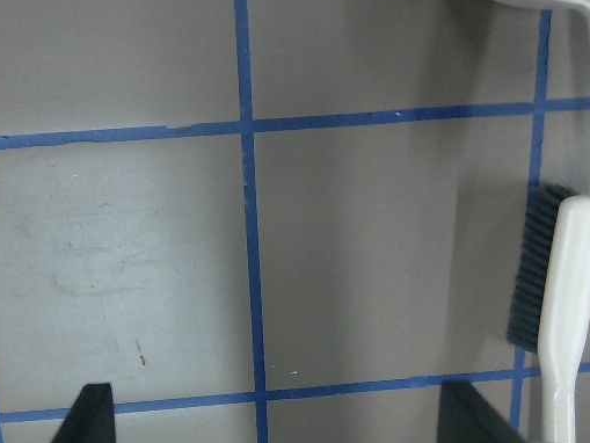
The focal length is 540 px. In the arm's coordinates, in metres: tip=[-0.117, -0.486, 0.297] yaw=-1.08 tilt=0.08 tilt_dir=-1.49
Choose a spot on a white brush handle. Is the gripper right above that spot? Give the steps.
White brush handle: at (574, 253)
Spot straight below the gripper: (233, 220)
Gap right in the image ≈ 0.259 m
Gap up in the image ≈ -0.024 m
Image right, in the arm's axes = (cos(yaw), sin(yaw)) = (cos(-1.08), sin(-1.08)) = (0.471, -0.882)
Image up, in the arm's axes = (-sin(yaw), cos(yaw)) = (0.882, 0.471)
Move = gap right × image right + gap up × image up = 0.259 × (0.471, -0.882) + (-0.024) × (0.882, 0.471) = (0.101, -0.240) m
New position = tip + move = (-0.117, -0.486) + (0.101, -0.240) = (-0.016, -0.726) m
Distance to move = √(0.101² + (-0.240)²) = 0.260 m
Lined up (within 0.02 m)? 0.260 ≥ 0.02, so no
